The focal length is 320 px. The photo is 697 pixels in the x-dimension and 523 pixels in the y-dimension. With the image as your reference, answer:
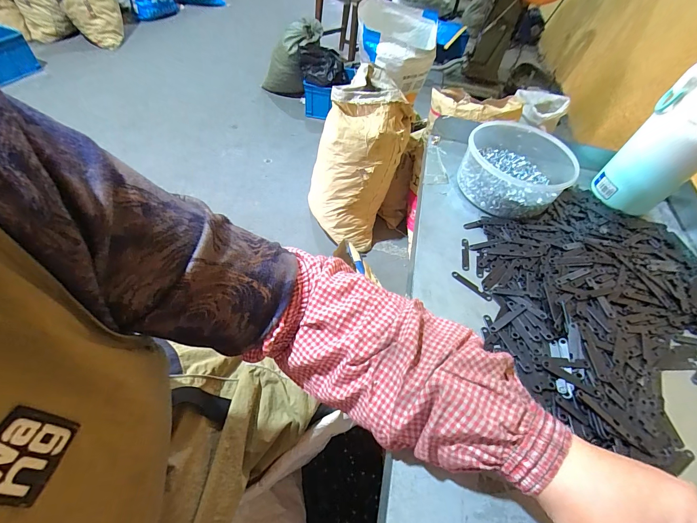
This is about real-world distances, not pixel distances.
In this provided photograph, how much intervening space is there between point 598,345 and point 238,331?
1.164 feet

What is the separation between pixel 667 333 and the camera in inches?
14.10

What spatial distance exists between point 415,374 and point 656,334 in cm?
31.8

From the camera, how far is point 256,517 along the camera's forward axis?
508 millimetres

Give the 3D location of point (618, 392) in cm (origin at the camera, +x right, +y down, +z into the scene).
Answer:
(25.4, 12.3, 29.9)

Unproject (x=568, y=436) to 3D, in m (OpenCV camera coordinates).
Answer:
(0.147, 0.117, 0.212)

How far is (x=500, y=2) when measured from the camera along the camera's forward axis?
215.8cm

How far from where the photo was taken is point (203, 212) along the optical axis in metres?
0.235

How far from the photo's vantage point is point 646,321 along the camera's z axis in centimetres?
35.9

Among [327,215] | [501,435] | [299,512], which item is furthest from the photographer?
[327,215]

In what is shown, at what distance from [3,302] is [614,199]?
0.664 m

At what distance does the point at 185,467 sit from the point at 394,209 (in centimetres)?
141.9

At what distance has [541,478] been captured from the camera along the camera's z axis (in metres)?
0.201

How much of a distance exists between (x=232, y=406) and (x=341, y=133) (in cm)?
96.4

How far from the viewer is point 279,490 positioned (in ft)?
1.937

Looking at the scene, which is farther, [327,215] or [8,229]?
[327,215]

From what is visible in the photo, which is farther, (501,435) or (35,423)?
(501,435)

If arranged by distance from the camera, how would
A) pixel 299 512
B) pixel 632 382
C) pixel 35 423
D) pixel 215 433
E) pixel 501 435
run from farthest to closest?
pixel 299 512, pixel 215 433, pixel 632 382, pixel 501 435, pixel 35 423

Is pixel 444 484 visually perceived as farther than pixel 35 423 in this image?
Yes

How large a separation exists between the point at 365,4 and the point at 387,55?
434 mm

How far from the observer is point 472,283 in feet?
1.246

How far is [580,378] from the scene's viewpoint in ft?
0.988

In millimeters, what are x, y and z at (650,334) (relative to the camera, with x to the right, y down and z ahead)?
(335, 81, 352)
